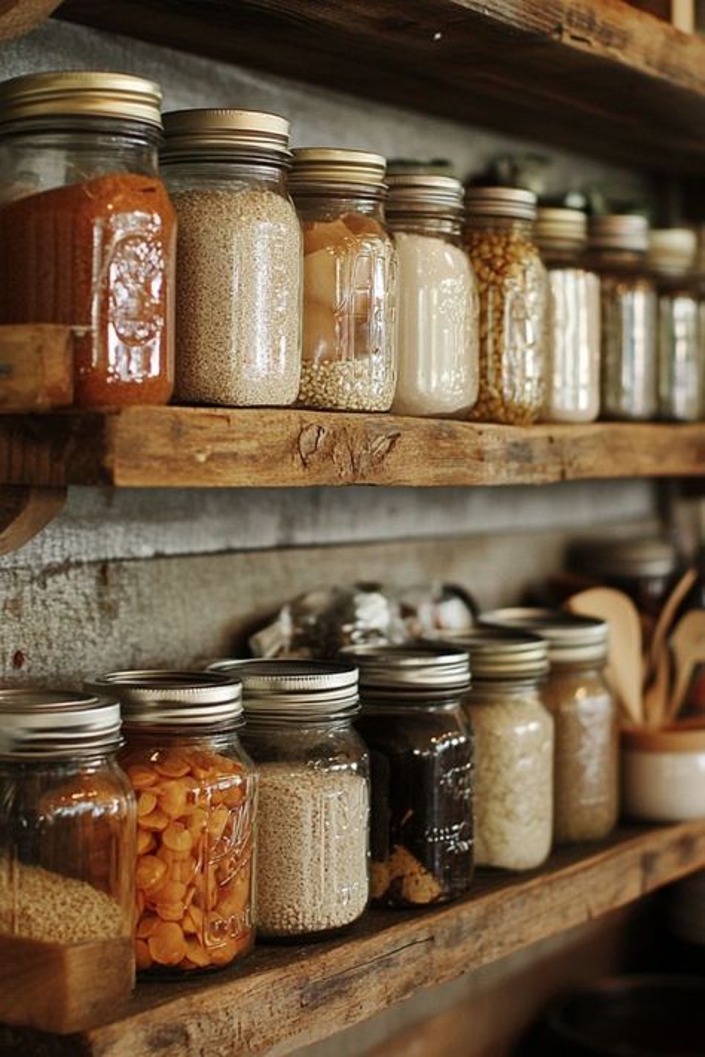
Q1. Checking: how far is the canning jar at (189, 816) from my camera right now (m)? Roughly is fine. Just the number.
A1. 1.3

